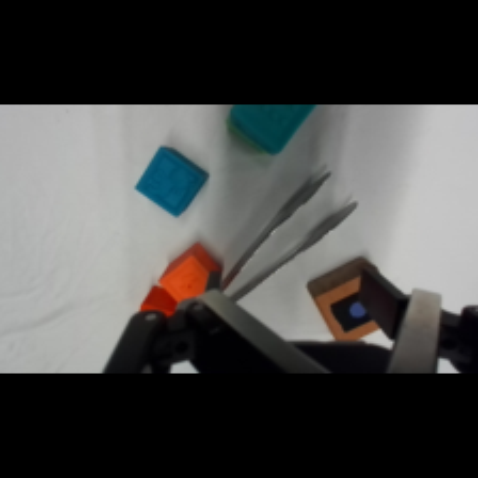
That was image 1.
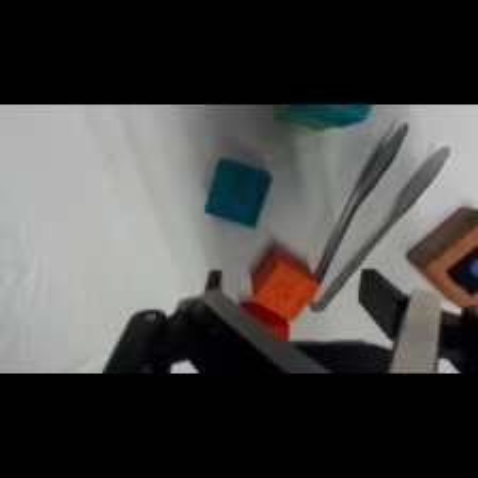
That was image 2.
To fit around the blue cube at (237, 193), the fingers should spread five centimetres.
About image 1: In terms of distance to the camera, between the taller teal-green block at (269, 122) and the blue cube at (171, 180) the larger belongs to the blue cube.
